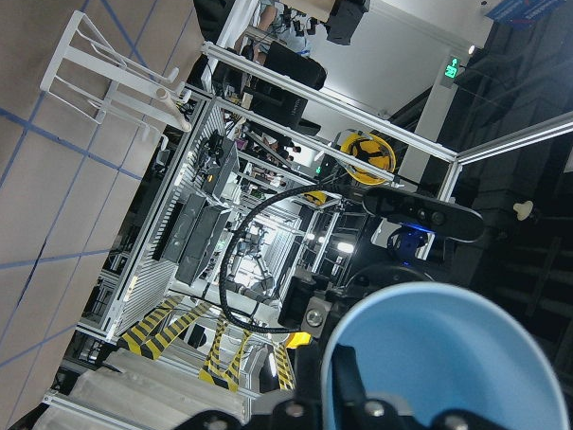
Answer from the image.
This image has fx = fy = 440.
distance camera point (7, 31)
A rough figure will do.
536 mm.

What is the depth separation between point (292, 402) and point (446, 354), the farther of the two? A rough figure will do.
76 mm.

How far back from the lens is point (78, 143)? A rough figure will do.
848 mm.

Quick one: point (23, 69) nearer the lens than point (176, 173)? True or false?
True.

